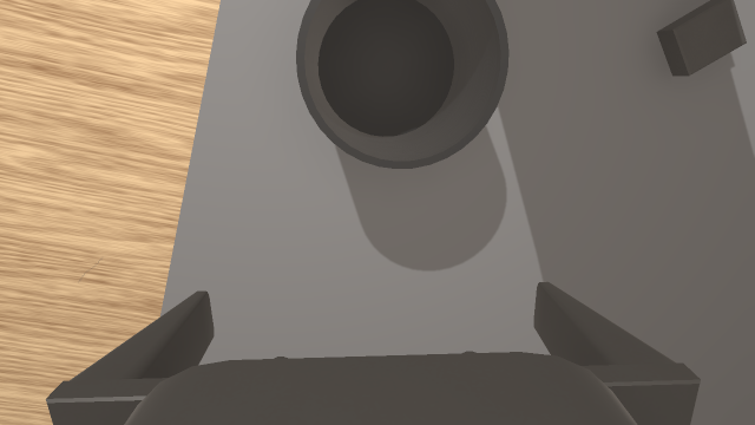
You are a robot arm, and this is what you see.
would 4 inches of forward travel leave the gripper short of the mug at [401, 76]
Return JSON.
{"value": true}
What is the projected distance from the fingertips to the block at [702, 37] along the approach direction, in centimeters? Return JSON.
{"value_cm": 12.4}
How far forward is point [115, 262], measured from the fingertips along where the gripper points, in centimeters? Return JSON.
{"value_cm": 12.4}
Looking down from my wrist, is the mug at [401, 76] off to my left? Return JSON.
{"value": false}
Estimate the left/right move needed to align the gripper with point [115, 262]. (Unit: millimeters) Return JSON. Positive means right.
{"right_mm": -147}
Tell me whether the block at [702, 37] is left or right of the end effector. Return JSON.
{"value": "right"}
